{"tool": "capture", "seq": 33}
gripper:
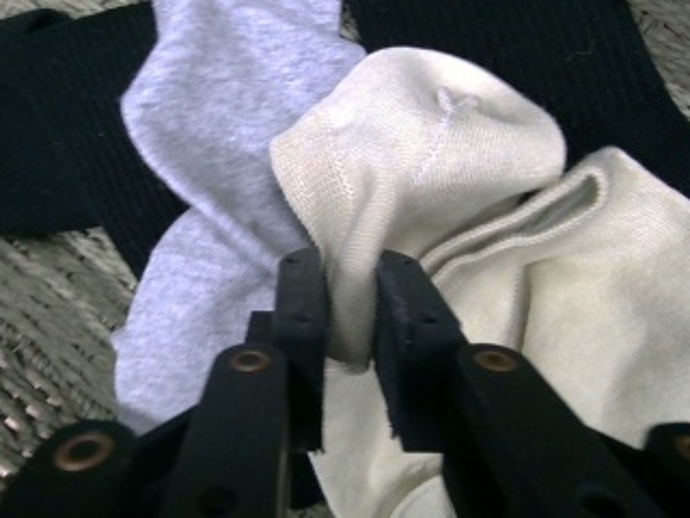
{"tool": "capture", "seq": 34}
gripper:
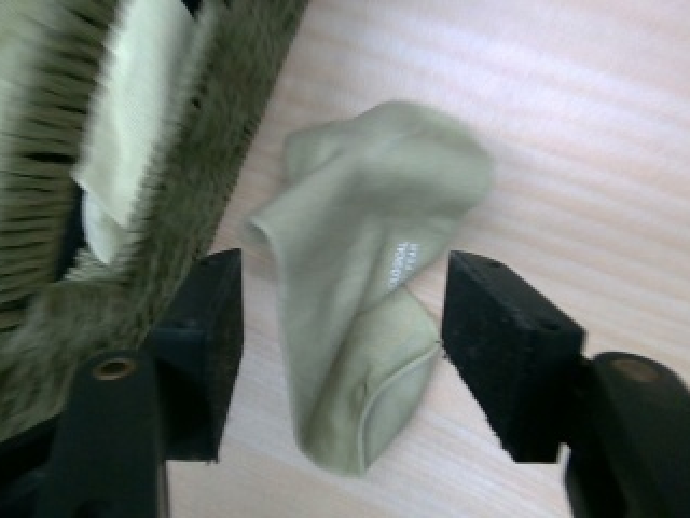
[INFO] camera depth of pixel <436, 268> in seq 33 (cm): 11.6
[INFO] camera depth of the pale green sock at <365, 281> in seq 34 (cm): 18.2
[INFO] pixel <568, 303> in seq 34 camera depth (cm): 18.6
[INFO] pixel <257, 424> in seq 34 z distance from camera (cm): 19.9
